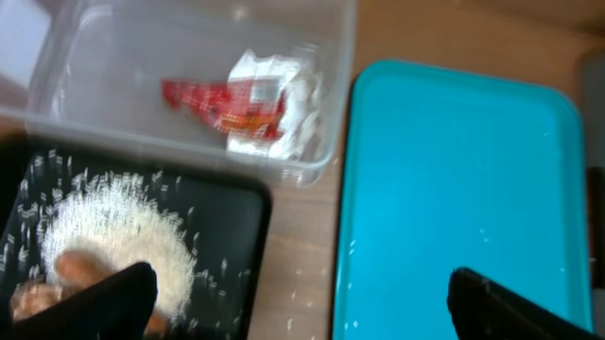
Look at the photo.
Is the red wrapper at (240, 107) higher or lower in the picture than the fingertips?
Higher
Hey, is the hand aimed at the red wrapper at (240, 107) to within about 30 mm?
Nope
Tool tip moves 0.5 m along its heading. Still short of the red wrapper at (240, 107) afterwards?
Nope
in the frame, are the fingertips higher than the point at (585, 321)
Yep
